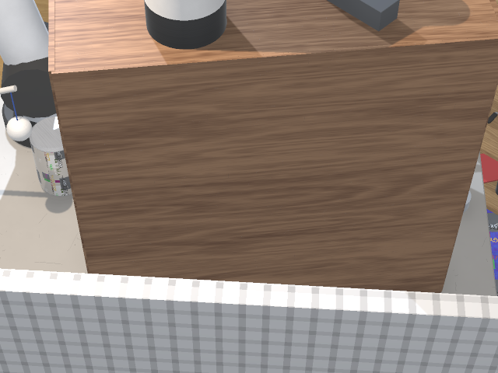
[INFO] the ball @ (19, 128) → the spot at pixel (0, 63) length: 0.66 meters
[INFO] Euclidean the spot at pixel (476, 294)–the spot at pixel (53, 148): 0.66 meters
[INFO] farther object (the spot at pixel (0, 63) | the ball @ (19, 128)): the spot at pixel (0, 63)
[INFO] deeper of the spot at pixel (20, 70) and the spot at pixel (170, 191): the spot at pixel (20, 70)
